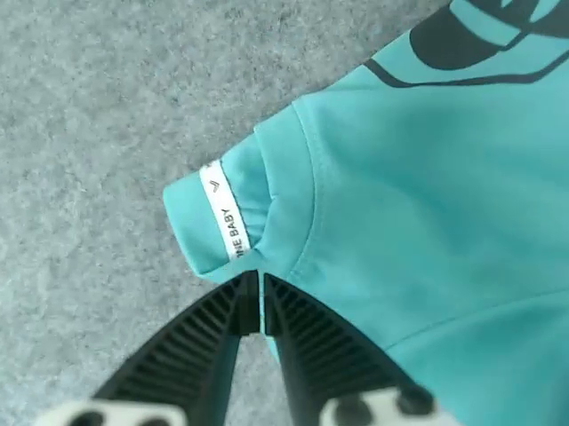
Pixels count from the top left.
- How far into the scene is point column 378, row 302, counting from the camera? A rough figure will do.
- 161 mm
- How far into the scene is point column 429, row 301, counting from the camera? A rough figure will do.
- 158 mm
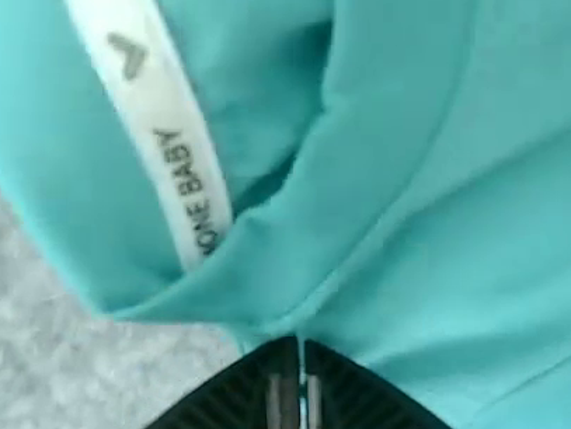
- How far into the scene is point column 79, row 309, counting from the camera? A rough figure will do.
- 136 mm
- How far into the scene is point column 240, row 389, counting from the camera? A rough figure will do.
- 113 mm
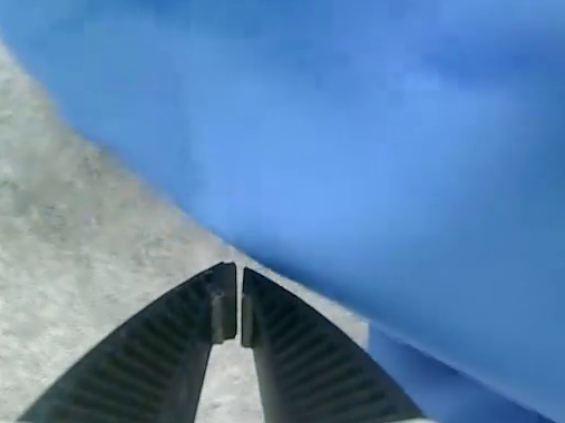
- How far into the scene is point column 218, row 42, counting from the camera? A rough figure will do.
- 135 mm
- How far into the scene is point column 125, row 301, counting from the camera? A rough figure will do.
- 196 mm
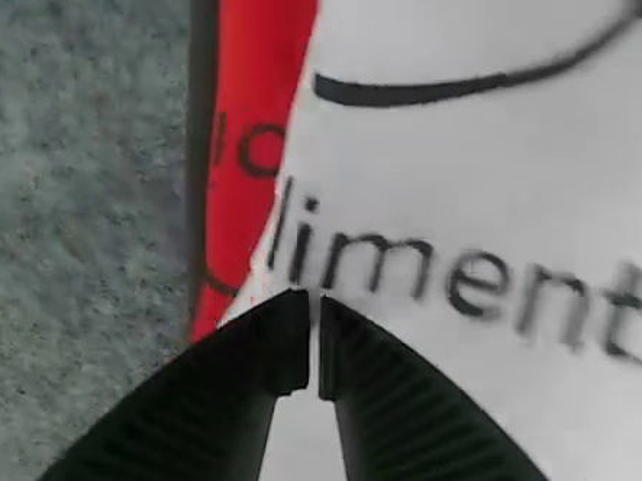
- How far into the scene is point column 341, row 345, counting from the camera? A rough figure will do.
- 116 mm
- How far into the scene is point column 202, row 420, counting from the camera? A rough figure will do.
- 98 mm
